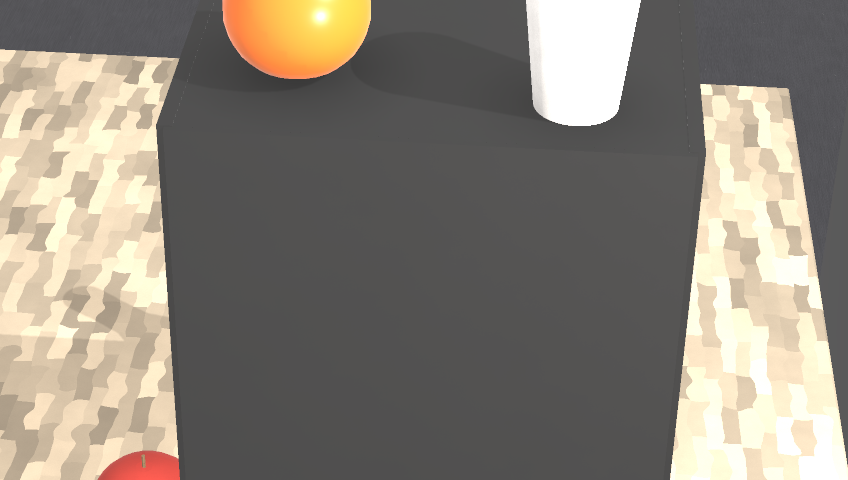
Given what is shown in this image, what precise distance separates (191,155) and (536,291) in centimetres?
19.9

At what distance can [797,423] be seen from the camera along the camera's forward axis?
161.3 centimetres

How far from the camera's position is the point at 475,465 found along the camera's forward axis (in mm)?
1164

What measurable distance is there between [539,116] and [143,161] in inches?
35.98

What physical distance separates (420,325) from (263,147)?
0.138 m

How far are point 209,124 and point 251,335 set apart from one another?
13.2 centimetres

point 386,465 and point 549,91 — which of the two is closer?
point 549,91

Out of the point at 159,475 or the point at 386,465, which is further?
the point at 159,475

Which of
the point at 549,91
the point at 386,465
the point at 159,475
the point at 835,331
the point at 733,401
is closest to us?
the point at 549,91

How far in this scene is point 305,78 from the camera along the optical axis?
1.083 metres

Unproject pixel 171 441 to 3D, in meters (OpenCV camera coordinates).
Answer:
(-0.197, 0.157, 1.582)

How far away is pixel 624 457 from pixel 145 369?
610 mm

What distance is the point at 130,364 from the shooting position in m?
1.662

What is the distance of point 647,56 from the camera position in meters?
1.125

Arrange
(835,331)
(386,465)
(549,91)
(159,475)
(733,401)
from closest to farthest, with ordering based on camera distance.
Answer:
(549,91) < (386,465) < (159,475) < (733,401) < (835,331)

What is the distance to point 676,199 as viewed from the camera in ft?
3.456

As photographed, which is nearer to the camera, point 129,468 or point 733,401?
point 129,468

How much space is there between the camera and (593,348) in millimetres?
1111

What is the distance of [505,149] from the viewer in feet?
3.424

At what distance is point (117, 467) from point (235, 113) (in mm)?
459

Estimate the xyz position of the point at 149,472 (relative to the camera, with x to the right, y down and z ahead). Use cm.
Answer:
(-19.5, 16.5, 143.7)

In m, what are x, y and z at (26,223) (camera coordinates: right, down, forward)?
(-0.360, -0.015, 1.832)

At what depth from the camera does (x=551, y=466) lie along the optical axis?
1160 mm
